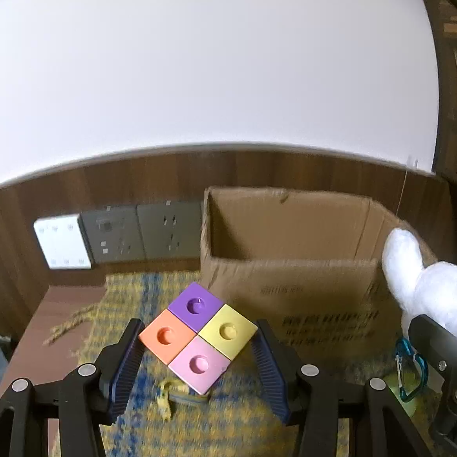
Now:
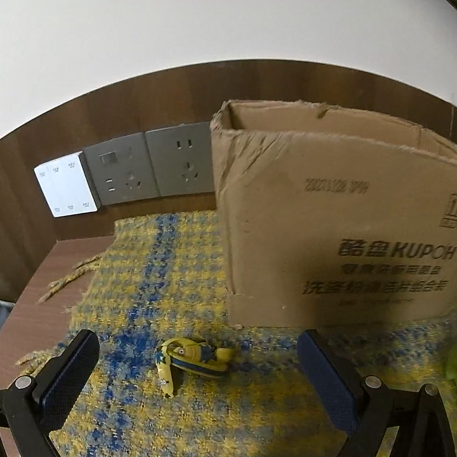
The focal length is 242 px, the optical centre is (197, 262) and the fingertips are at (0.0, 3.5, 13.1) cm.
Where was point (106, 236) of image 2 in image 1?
[97, 287]
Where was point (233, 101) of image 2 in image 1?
[212, 188]
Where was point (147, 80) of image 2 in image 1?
[142, 162]
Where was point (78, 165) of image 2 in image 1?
[76, 228]
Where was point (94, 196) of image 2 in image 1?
[89, 254]
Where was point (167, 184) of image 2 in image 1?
[152, 251]
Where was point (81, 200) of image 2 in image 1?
[77, 257]
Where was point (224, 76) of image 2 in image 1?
[207, 163]
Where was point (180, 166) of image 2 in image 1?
[165, 237]
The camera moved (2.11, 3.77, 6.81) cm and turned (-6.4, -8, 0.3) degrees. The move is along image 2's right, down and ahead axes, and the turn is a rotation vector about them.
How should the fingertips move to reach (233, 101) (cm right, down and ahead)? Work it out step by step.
In image 1: (212, 188)
Lens distortion: too large to triangulate
Depth by eye ≈ 19.4 cm
Right of the camera ≈ 3.4 cm
Down from the camera ≈ -15.6 cm
From the fingertips = (right, down, depth) − fingertips = (3.4, -15.6, 19.4) − (0.0, 3.5, 13.1) = (3.4, -19.1, 6.3) cm
If I closed now, would that point be between the fingertips? no
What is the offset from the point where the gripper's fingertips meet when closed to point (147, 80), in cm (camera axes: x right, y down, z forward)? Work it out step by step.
In image 1: (142, 162)
Lens distortion: too large to triangulate
Depth by eye ≈ 19.8 cm
Right of the camera ≈ -5.3 cm
Down from the camera ≈ -19.3 cm
From the fingertips = (right, down, depth) − fingertips = (-5.3, -19.3, 19.8) − (0.0, 3.5, 13.1) = (-5.3, -22.8, 6.7) cm
If I closed now, would that point be between the fingertips? no
